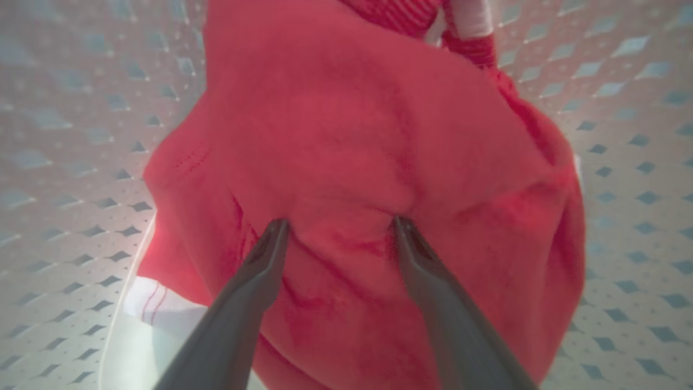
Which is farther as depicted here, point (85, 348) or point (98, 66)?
point (85, 348)

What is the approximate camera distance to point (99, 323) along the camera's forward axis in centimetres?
14.5

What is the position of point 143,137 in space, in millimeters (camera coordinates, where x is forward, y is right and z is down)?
(120, -95, -32)

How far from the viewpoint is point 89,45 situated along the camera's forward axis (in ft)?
0.270

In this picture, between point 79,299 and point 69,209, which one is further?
point 79,299

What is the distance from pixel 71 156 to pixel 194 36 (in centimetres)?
6.7

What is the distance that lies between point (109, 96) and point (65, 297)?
0.099 meters

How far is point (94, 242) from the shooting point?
0.406ft

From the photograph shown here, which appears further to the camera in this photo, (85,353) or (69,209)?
(85,353)

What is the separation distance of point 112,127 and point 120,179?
27 mm

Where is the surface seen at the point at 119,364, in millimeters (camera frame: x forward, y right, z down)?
(158, -143, 99)

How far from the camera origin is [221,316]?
6.4 centimetres

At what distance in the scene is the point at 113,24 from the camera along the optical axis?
85 mm

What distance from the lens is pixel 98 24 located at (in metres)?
0.081

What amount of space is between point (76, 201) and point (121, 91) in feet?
0.166

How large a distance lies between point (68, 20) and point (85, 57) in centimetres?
1.3

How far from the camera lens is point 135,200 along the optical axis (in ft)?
0.439

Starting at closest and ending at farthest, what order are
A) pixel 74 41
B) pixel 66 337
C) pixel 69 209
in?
1. pixel 74 41
2. pixel 69 209
3. pixel 66 337

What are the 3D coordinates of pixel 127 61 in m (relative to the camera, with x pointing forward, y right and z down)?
(0.096, -0.083, -0.056)

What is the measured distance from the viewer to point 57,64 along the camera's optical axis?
77 mm

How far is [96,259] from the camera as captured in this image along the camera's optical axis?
0.423ft

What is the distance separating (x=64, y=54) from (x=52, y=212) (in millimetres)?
61

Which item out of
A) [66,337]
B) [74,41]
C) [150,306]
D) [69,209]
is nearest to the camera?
[74,41]
